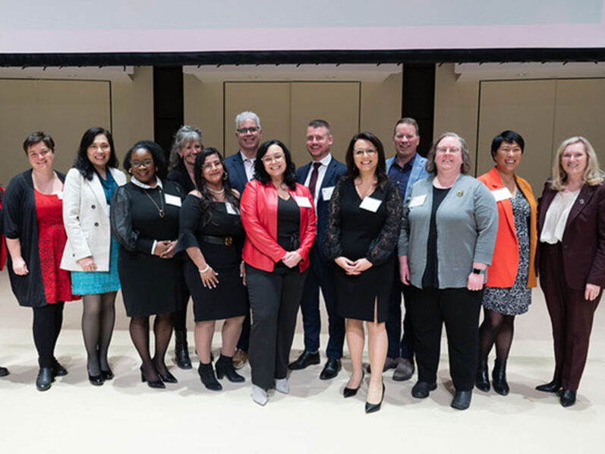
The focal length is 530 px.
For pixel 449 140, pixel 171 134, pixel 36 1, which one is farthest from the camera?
pixel 171 134

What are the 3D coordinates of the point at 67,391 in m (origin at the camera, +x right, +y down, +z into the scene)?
(-1.46, 1.02, 3.23)

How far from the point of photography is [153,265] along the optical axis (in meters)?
3.17

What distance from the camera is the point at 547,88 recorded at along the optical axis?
7.93m

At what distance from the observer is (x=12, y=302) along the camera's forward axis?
17.4 ft

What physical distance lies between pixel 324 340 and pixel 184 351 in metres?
1.28

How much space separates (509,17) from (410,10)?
0.77 meters

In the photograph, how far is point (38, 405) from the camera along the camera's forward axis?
9.89 feet

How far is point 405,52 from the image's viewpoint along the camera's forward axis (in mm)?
4319

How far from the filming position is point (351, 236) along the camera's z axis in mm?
3083

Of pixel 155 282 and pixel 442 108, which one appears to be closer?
pixel 155 282

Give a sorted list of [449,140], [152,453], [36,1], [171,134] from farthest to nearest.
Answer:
1. [171,134]
2. [36,1]
3. [449,140]
4. [152,453]

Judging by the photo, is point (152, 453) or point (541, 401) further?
point (541, 401)

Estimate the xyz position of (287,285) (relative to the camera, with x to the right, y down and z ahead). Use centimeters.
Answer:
(-9, 35, 316)

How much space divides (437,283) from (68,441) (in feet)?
6.91

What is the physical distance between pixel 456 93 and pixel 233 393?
19.8ft

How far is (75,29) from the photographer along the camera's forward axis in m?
4.29

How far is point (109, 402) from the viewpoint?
3.08 metres

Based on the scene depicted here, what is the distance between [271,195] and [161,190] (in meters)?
0.70

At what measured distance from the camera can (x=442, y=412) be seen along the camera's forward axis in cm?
308

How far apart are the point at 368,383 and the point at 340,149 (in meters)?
5.33

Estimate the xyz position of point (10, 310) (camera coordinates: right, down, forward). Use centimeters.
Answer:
(-284, 81, 504)

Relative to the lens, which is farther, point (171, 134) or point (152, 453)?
point (171, 134)
